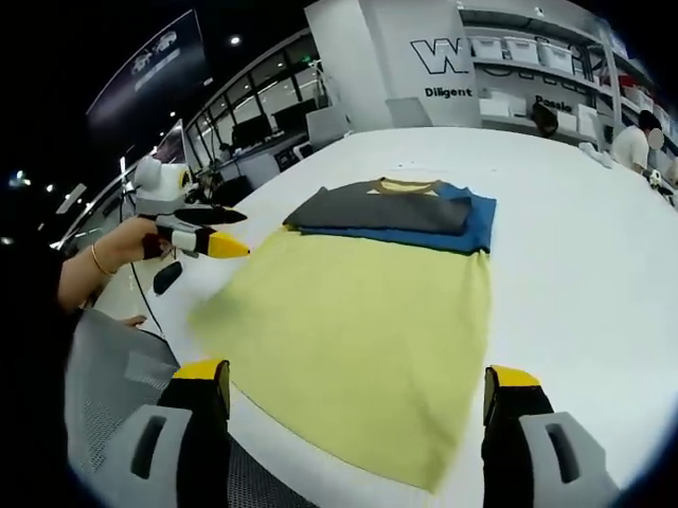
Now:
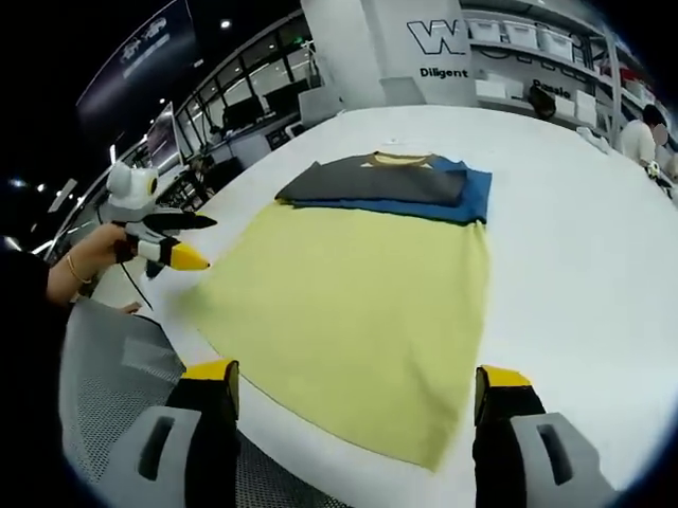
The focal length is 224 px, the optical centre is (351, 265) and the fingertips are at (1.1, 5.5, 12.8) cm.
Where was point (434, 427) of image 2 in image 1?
[434, 452]
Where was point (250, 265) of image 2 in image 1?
[258, 289]
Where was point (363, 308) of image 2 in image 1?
[367, 337]
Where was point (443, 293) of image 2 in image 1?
[445, 323]
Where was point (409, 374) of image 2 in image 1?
[410, 401]
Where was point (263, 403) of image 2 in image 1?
[264, 421]
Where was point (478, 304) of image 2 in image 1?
[479, 333]
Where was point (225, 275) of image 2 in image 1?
[233, 296]
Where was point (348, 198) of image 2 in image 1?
[354, 226]
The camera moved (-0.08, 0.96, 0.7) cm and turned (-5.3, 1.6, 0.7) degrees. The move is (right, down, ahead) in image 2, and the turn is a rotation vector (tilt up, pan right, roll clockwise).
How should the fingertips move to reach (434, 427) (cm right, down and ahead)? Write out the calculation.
Match in image 1: (434, 452)
Lens distortion: too large to triangulate
Estimated depth ≈ 11.6 cm
Right of the camera ≈ 5.7 cm
Down from the camera ≈ 11.1 cm
Offset = (right, down, depth) - fingertips = (5.7, 11.1, 11.6) - (1.1, 5.5, 12.8) = (4.6, 5.6, -1.2) cm
If I closed now, would that point be between the fingertips? no
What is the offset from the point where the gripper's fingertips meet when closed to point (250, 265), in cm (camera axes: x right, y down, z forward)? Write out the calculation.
Match in image 1: (258, 289)
Lens distortion: small
Without the rotation = (258, 289) rotated by (5.3, -1.6, -0.7) degrees = (251, 270)
Parallax in y = 270 - 265 = 5 px, too small to triangulate
Estimated depth ≈ 28.1 cm
Right of the camera ≈ -13.7 cm
Down from the camera ≈ -0.1 cm
Offset = (right, down, depth) - fingertips = (-13.7, -0.1, 28.1) - (1.1, 5.5, 12.8) = (-14.8, -5.6, 15.3) cm
If I closed now, would that point be between the fingertips? no
